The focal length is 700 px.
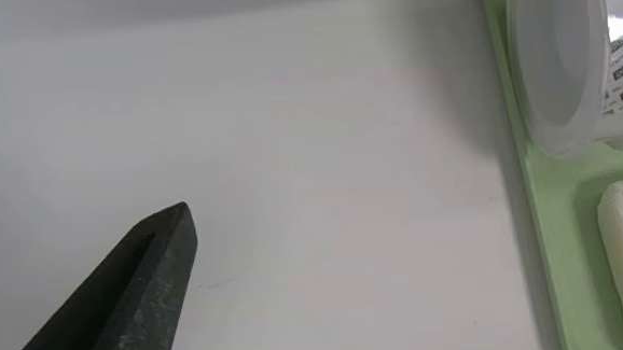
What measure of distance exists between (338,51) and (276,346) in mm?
147

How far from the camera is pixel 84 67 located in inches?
13.86

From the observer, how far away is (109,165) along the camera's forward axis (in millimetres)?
339

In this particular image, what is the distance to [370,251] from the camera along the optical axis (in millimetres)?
326

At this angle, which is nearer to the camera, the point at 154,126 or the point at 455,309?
the point at 455,309

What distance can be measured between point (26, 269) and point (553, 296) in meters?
0.24

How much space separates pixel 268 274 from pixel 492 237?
0.11 m

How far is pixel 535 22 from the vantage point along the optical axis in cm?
30.8

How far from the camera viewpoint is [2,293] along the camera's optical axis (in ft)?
1.06

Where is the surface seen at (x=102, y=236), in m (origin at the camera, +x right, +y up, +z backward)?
(-0.094, -0.029, -0.330)

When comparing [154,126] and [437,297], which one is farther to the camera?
[154,126]

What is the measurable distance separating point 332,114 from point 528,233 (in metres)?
0.11

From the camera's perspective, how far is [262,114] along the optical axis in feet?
1.13

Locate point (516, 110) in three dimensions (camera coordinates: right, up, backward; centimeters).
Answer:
(10.1, 3.2, -33.5)

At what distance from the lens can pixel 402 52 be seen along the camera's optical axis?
35.2 centimetres

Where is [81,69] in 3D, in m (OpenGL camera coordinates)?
(-0.107, 0.049, -0.352)

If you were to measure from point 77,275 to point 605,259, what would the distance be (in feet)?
0.81

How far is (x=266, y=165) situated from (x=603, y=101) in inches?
6.13

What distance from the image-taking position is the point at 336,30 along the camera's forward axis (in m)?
0.35

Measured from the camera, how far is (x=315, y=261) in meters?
0.33
